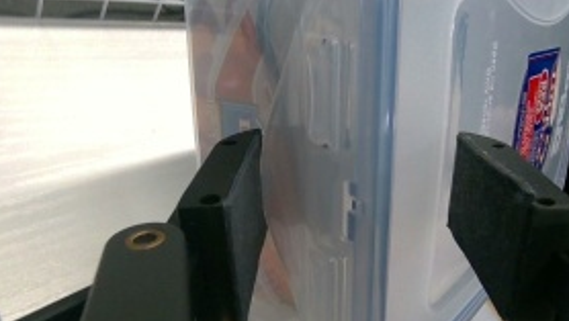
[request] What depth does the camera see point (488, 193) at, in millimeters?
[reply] Estimated at 89 millimeters.
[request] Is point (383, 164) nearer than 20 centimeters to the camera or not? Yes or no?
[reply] yes
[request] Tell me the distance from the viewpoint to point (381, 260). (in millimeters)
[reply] Around 103 millimeters.
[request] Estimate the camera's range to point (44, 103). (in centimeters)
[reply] Around 40.8 centimeters.
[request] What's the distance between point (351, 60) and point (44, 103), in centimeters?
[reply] Estimated: 38.3 centimeters.
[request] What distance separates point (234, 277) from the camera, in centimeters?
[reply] Point (234, 277) sits about 8.1 centimeters away.
